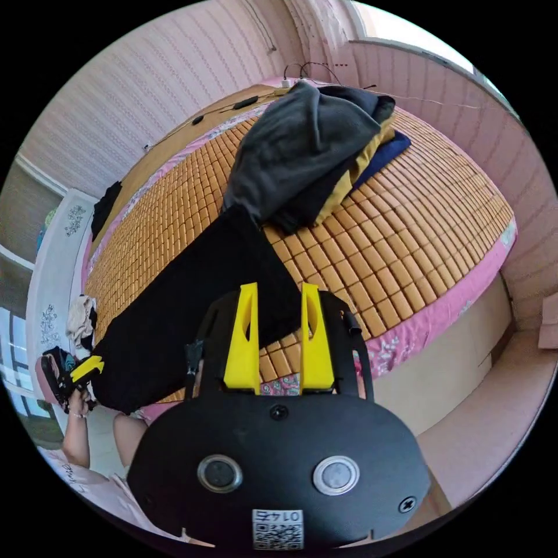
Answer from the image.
**Find the mat and give the pixel. (Use can't see it if it's out of view.)**
(407, 220)

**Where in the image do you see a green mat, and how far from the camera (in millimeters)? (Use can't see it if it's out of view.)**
can't see it

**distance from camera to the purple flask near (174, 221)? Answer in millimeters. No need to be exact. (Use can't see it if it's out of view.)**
can't see it

